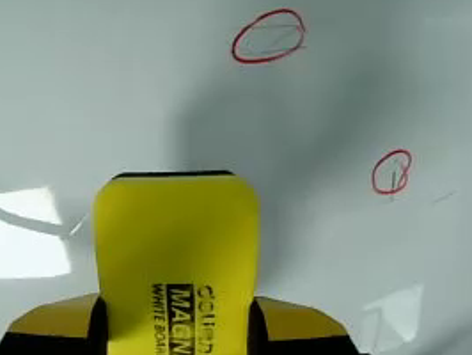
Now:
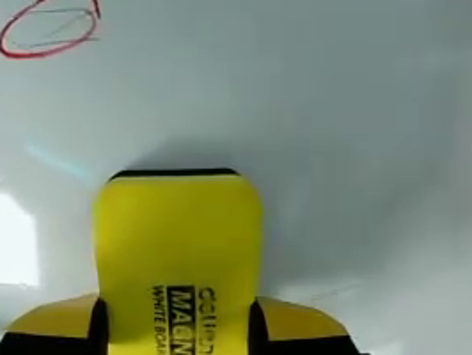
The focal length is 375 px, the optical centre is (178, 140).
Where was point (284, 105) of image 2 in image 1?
[410, 82]
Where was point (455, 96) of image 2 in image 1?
out of view
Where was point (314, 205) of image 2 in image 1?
[429, 141]
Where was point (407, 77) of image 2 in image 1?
[466, 57]
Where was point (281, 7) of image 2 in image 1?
[401, 20]
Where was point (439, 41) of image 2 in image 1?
out of view
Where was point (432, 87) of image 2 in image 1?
out of view
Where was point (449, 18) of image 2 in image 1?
out of view
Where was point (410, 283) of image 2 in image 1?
out of view
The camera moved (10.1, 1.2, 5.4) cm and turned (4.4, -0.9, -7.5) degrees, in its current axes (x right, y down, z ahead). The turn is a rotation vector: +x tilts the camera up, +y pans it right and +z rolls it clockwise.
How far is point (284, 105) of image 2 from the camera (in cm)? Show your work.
Same point in image 1: (410, 82)
Lens distortion: too large to triangulate
Estimated depth ≈ 13.1 cm
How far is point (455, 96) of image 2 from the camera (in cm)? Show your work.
Same point in image 1: out of view, so can't triangulate
Estimated depth ≈ 13.2 cm
